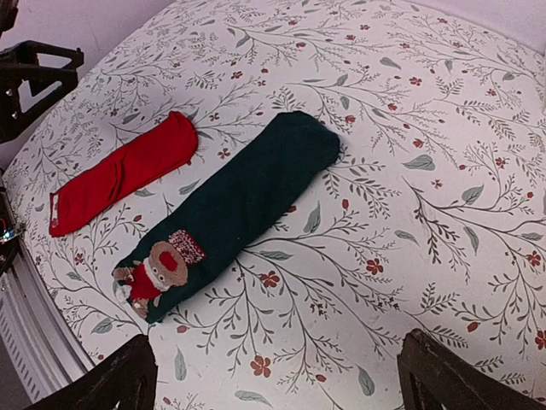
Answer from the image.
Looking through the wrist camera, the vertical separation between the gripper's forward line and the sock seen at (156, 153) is 0.3 cm up.
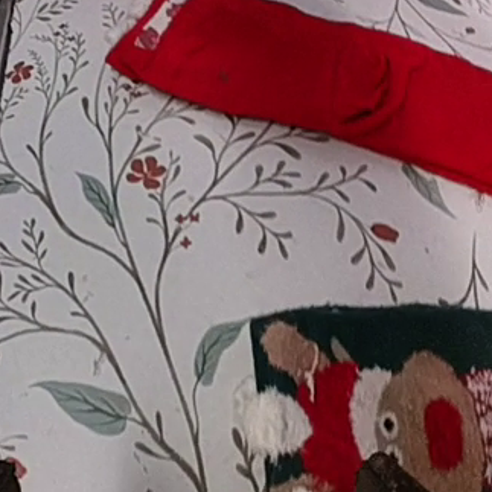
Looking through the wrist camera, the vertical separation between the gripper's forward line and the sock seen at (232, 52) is 6.0 cm up.
